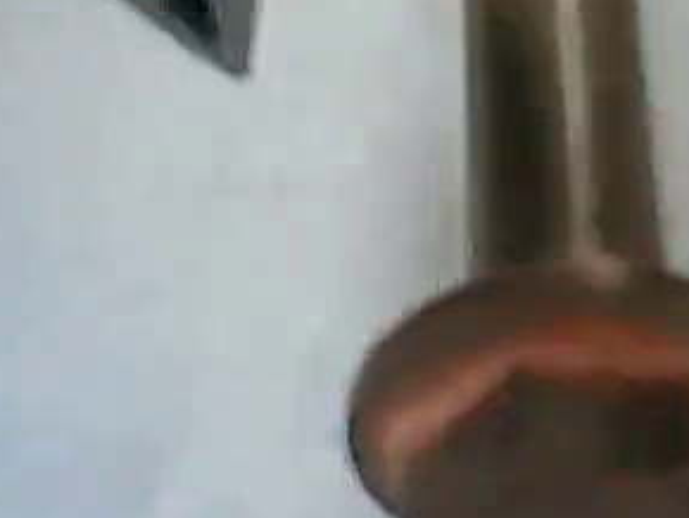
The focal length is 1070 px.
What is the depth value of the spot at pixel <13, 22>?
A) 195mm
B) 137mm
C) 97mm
B
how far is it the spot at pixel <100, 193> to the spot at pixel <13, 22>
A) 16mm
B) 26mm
B
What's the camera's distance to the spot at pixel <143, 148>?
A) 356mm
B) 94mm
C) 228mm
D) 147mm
D
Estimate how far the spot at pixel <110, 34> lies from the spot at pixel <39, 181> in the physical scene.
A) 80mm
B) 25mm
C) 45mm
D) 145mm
B
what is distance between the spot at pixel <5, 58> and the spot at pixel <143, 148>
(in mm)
21mm.
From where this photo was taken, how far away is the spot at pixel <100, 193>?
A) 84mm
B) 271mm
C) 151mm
C
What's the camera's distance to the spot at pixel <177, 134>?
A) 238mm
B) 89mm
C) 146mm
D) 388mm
C
